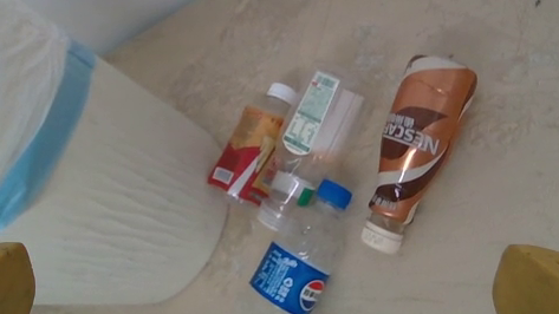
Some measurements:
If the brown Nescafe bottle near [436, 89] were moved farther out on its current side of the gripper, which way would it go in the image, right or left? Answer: right
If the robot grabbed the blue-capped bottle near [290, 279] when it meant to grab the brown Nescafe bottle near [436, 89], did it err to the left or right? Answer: left
